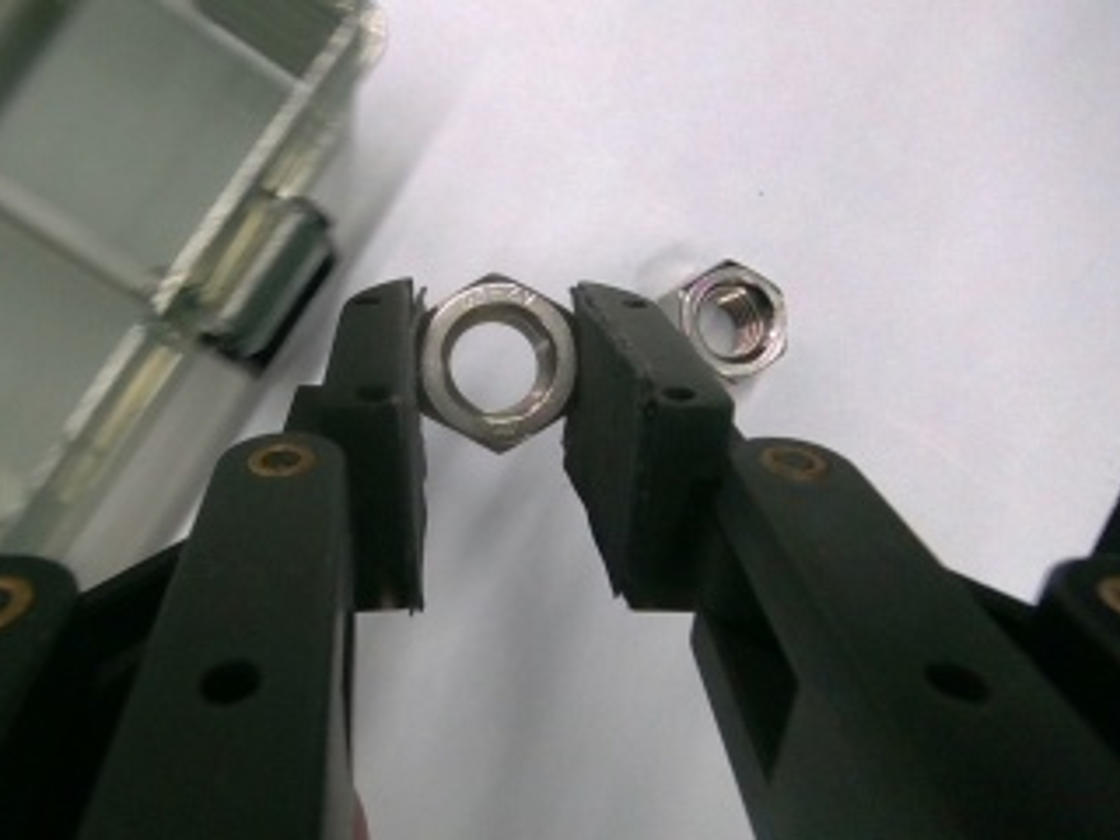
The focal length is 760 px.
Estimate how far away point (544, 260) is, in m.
0.145
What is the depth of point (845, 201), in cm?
15.5
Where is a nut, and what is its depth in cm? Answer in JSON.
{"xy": [495, 302], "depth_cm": 10.1}
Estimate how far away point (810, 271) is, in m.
0.153
